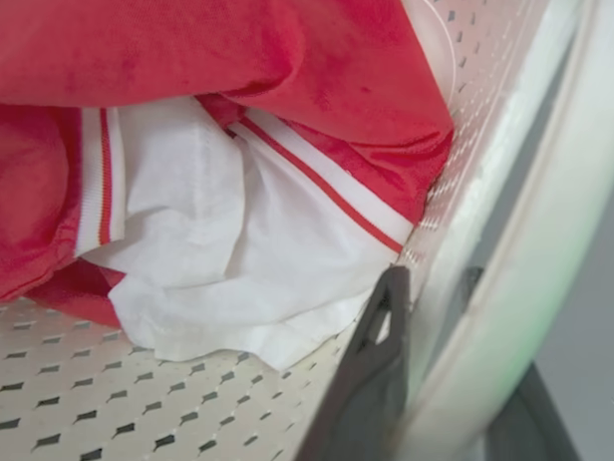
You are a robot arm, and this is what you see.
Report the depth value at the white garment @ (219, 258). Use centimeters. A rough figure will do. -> 19 cm
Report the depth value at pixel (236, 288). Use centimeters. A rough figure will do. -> 20 cm
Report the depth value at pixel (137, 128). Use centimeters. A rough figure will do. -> 18 cm
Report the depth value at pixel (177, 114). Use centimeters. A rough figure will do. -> 18 cm
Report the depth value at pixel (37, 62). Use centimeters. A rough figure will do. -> 16 cm
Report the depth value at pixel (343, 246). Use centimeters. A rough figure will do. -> 19 cm
